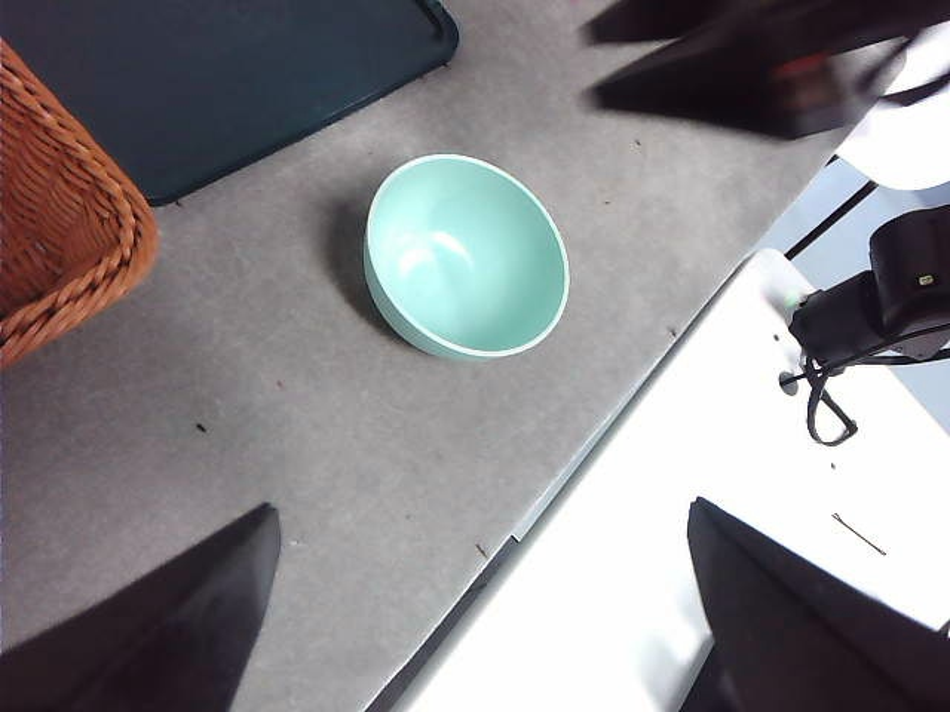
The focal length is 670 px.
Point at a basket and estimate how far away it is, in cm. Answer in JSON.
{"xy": [67, 223], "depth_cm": 30.0}
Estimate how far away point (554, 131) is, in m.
0.50
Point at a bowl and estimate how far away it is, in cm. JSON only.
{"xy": [468, 257], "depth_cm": 42.6}
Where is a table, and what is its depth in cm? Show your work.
Position in the image: (299, 430)
Endpoints: (193, 194), (544, 489)
Size in pixels = sqrt((544 - 193)^2 + (489 - 194)^2) = 459 px
Real size ≈ 25.6 cm
Depth = focal length * real size / size in pixels = 670 * 25.6 / 459 = 37.4 cm
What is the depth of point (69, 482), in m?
0.30
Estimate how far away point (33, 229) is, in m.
0.31
